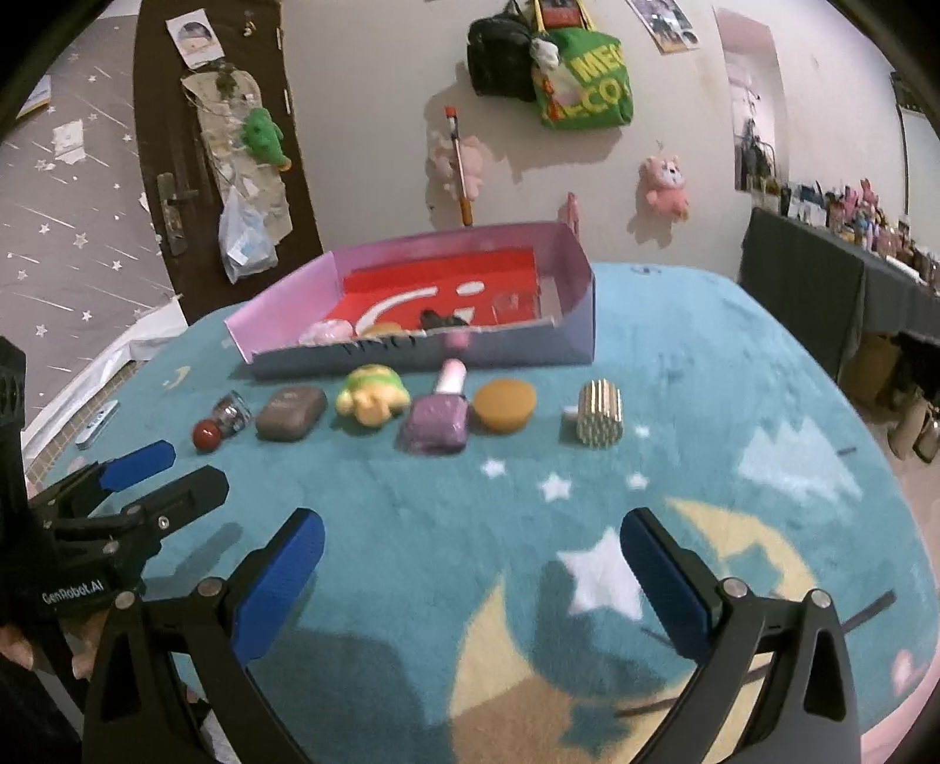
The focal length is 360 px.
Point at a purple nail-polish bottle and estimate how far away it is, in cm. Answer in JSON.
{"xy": [438, 415], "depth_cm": 20.2}
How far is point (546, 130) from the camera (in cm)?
98.6
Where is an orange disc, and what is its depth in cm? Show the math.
Pixel: (504, 404)
Opposite edges: (471, 406), (536, 406)
Size in the image = 536 - 471 = 65 px
Real size ≈ 3.7 cm
Distance from the camera = focal length × real size / size in the image = 360 × 3.7 / 65 = 20.5 cm
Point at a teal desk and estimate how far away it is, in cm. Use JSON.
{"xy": [735, 412], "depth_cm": 18.9}
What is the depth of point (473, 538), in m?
0.158
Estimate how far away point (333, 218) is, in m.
1.322
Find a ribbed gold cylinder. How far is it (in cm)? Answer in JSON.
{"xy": [600, 415], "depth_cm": 17.6}
